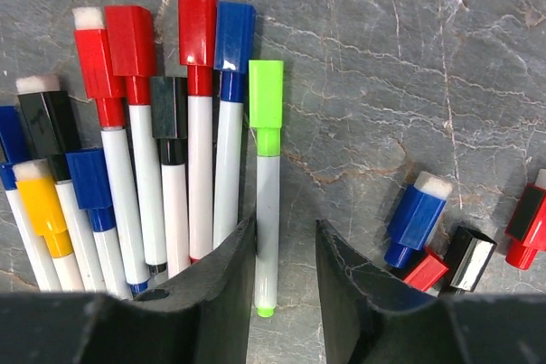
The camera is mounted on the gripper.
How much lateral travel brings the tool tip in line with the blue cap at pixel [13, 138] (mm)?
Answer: 106 millimetres left
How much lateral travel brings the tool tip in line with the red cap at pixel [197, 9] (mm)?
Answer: 29 millimetres left
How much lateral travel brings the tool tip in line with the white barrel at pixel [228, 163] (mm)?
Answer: 22 millimetres left
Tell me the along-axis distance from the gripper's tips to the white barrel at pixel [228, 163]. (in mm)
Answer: 14 millimetres
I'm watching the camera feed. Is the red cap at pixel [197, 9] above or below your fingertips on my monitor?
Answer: above
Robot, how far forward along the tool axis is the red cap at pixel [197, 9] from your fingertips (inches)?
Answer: 1.7 inches
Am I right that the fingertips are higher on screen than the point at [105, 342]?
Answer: yes
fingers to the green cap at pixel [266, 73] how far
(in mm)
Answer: 64 millimetres
